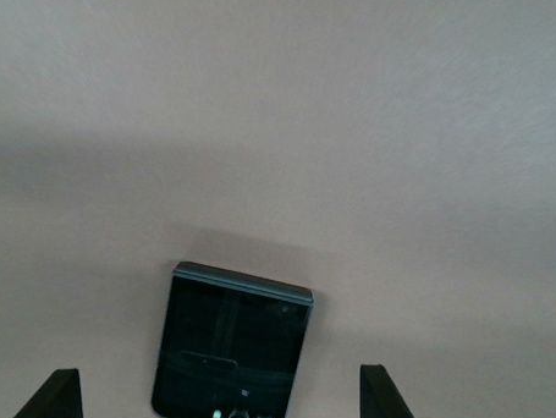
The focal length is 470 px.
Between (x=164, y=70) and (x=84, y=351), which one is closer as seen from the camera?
(x=164, y=70)

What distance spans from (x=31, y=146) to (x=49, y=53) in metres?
0.049

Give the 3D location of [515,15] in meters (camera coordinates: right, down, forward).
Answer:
(0.110, -0.090, 0.223)

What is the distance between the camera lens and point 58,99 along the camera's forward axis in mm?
235

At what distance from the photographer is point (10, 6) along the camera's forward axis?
228mm

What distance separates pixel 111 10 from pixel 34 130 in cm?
7.3

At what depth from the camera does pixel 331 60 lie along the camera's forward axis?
0.229 metres

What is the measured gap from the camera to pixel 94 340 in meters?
0.254

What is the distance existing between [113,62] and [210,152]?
0.218 ft

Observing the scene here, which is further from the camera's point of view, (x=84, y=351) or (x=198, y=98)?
(x=84, y=351)

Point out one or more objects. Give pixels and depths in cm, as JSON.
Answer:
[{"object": "phone", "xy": [232, 350], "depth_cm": 23.9}]

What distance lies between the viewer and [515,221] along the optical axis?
9.33 inches

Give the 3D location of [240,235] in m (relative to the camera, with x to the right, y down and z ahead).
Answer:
(-0.020, 0.013, 0.243)

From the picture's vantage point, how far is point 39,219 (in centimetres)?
24.5

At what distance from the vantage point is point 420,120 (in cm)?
23.1

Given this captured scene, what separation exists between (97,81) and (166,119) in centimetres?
4.0

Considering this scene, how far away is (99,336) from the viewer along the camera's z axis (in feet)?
0.832
